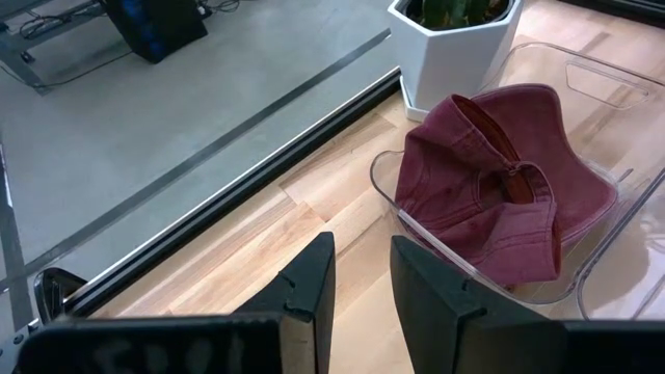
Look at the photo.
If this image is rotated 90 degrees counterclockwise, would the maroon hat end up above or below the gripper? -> above
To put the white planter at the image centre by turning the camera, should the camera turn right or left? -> right
